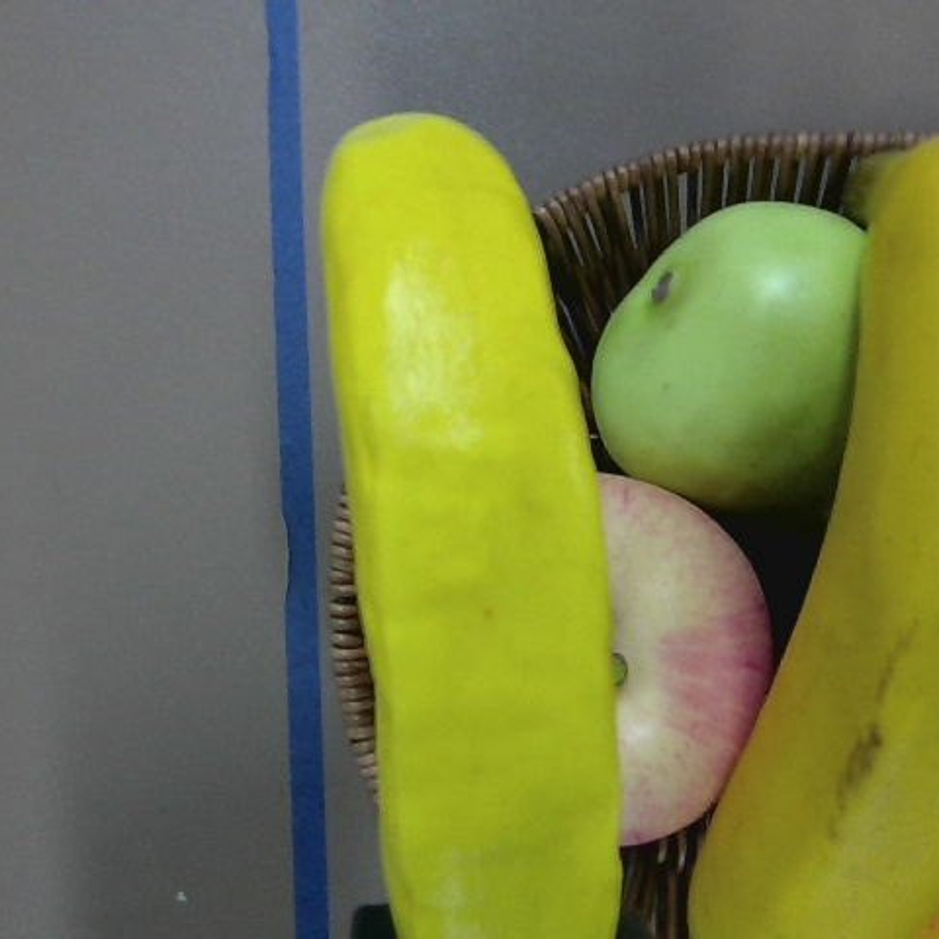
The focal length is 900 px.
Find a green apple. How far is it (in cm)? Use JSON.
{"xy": [722, 376], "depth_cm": 18.8}
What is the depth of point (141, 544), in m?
0.282
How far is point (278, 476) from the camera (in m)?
0.281
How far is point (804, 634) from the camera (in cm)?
15.8
